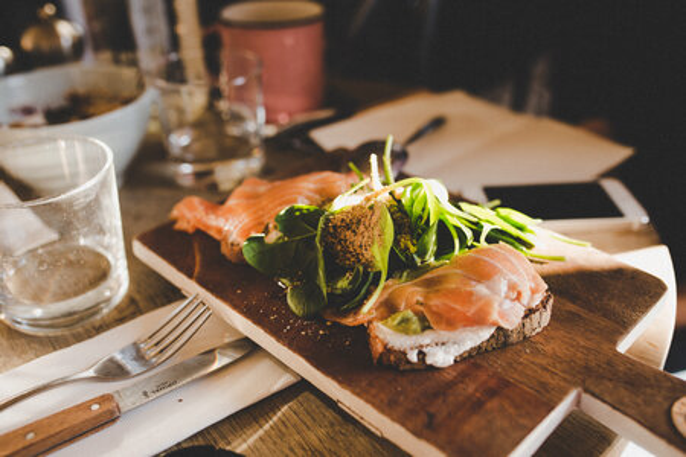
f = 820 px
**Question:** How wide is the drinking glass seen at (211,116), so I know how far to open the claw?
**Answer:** 2.9 inches

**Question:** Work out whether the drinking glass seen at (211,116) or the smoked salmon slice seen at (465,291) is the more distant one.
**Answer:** the drinking glass

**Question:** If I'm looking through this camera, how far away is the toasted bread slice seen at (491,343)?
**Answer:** 14.9 inches

